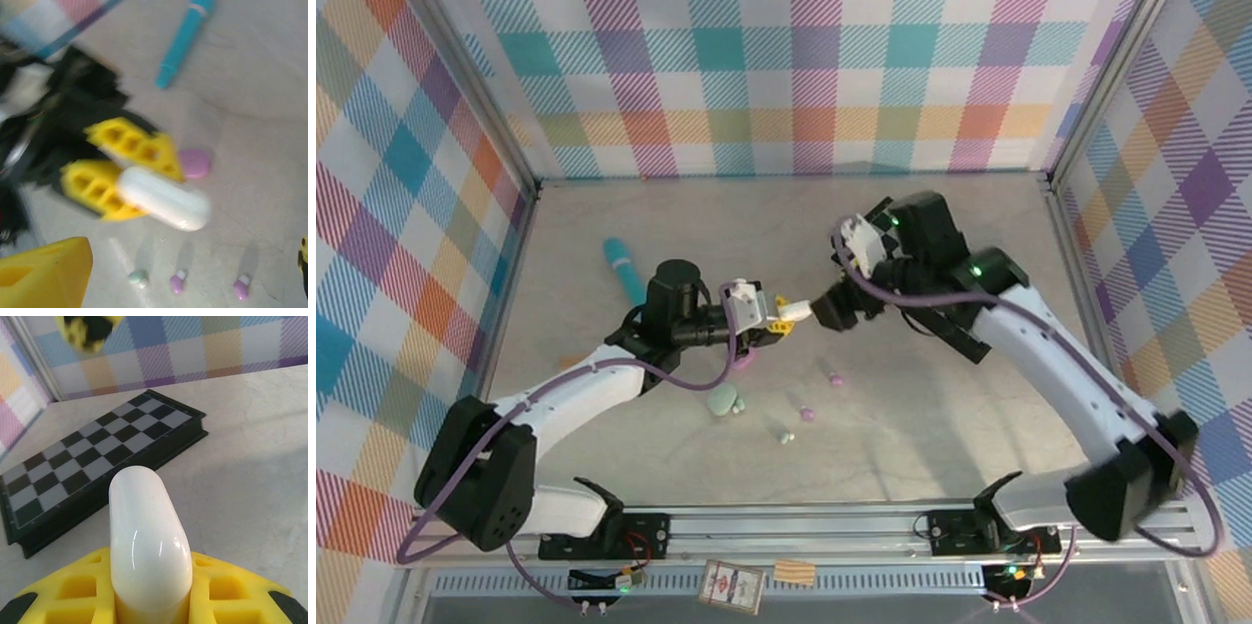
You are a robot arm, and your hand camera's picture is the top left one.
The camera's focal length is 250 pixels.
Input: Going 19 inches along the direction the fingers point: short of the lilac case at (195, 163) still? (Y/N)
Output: N
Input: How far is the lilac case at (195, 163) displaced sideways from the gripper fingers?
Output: It comes to 0.2 inches right.
